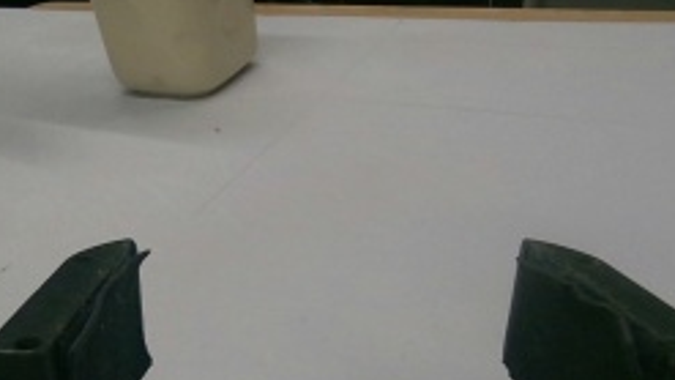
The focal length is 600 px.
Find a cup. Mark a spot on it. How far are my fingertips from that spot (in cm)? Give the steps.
Where the fingertips would meet: at (324, 310), depth ≈ 11.2 cm
Cup: at (170, 6), depth ≈ 32.8 cm
Ahead = object depth - fingertip depth = 32.8 - 11.2 = 21.6 cm
Right of the fingertips ≈ -6.7 cm
Down from the fingertips ≈ -15.3 cm
Total distance = √(ahead² + right² + down²) = √(21.6² + (-6.7)² + (-15.3)²) = 27.3 cm
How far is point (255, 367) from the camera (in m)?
0.187
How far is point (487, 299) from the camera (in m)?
0.198
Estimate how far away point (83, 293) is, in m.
0.084
